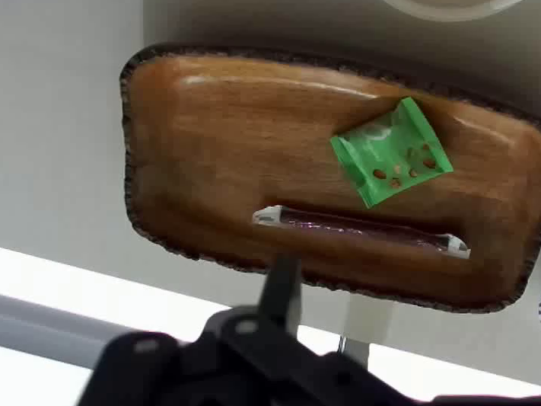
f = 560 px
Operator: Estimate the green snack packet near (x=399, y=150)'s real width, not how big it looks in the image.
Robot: about 100 millimeters
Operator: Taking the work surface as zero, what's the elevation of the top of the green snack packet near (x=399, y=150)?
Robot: about 39 millimeters
